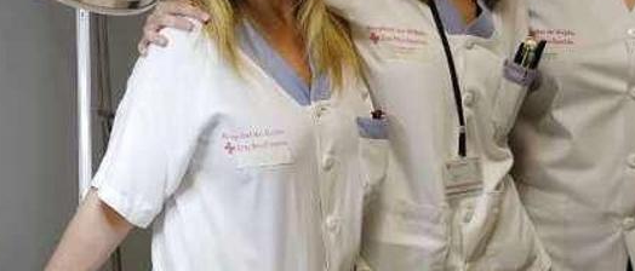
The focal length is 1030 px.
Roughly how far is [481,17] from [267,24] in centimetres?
37

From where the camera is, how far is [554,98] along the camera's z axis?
1764 mm

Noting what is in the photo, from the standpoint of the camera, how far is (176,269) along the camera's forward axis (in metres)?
1.44

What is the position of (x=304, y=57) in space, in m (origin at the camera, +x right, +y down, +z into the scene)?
(-0.02, -0.11, 1.48)

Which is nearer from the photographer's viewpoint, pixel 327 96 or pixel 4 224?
pixel 327 96

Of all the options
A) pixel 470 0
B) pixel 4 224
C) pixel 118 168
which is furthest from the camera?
pixel 4 224

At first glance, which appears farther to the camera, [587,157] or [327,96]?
[587,157]

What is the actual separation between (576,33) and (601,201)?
27 cm

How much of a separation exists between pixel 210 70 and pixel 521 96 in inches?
21.1

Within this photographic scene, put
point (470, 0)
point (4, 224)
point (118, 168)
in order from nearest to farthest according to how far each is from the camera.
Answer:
point (118, 168)
point (470, 0)
point (4, 224)

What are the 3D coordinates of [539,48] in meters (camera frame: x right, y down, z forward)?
(0.34, -0.13, 1.65)

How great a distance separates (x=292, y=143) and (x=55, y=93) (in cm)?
113

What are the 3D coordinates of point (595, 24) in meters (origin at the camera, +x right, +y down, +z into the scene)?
(0.44, -0.18, 1.72)

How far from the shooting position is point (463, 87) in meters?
1.59

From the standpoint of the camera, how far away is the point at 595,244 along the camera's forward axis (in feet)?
5.75

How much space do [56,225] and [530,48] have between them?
4.18 feet

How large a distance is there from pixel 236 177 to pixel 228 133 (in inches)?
2.4

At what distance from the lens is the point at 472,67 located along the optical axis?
1600 mm

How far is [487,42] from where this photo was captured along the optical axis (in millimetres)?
1627

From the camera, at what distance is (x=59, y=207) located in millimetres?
2423

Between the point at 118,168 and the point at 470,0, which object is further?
the point at 470,0

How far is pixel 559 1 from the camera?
176cm

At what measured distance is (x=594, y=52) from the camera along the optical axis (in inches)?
67.3
